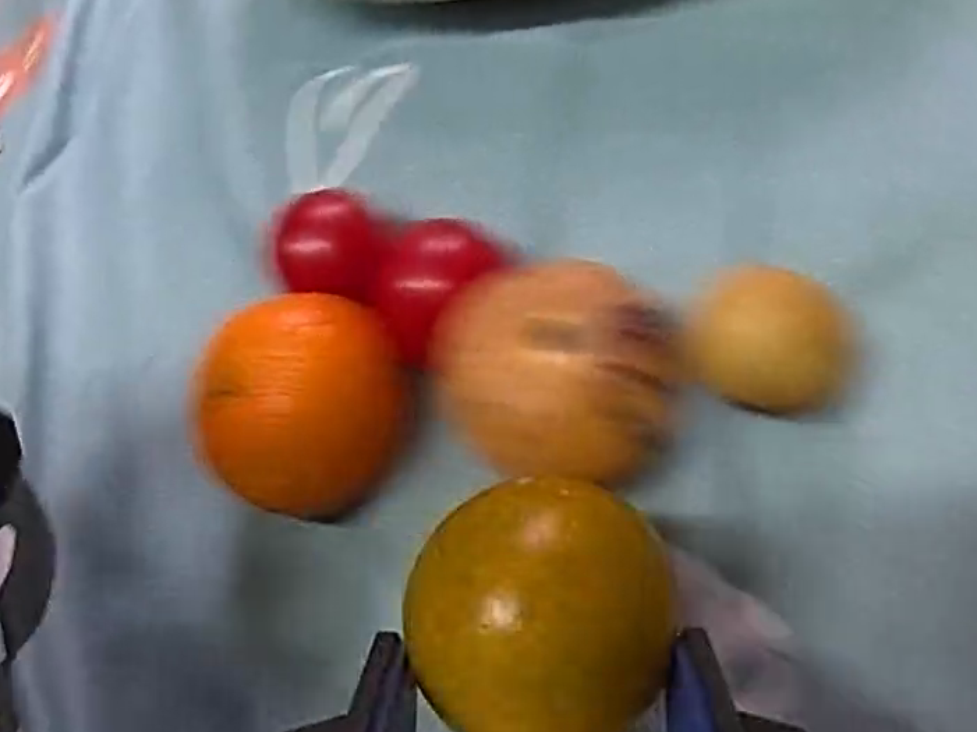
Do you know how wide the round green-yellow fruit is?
Roughly 38 millimeters.
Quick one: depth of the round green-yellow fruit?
Roughly 105 millimeters.
